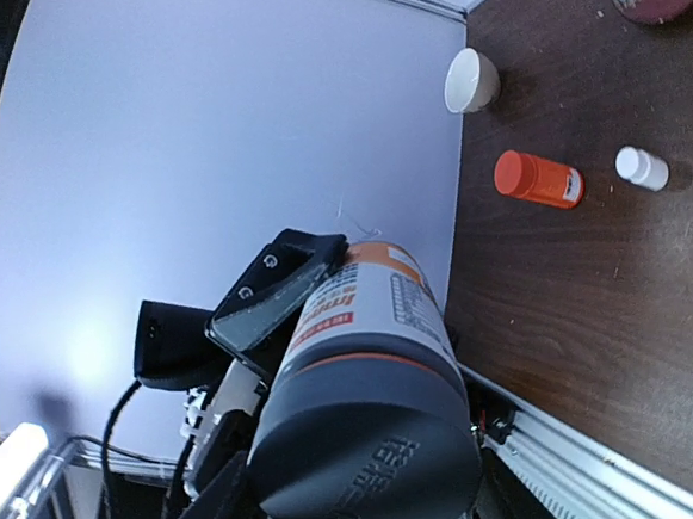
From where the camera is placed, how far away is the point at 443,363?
8.7 centimetres

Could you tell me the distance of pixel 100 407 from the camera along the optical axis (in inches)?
25.81

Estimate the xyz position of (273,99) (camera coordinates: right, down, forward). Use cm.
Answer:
(-13.6, -29.6, 70.4)

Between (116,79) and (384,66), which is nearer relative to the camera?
(116,79)

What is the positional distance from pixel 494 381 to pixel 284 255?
496 millimetres

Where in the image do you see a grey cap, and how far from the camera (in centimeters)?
(369,444), 7.1 centimeters

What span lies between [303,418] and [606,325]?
1.436 feet

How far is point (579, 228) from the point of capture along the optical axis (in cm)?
44.0

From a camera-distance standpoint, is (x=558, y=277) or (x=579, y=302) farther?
(x=558, y=277)

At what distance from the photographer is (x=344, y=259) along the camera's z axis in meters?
0.154

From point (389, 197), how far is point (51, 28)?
78.7 cm

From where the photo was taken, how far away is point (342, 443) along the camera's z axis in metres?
0.071

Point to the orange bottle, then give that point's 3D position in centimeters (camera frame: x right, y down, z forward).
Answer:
[539, 179], at (21.6, -8.9, 41.2)

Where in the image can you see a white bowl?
[470,80]

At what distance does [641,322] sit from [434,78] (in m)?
0.641

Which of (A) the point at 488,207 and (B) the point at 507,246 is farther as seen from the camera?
(A) the point at 488,207

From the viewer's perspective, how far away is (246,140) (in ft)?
2.286

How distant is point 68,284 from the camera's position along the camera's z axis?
0.630 metres

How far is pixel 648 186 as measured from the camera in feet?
1.058

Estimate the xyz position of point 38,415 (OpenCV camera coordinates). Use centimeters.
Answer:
(-62.9, 31.9, 61.8)
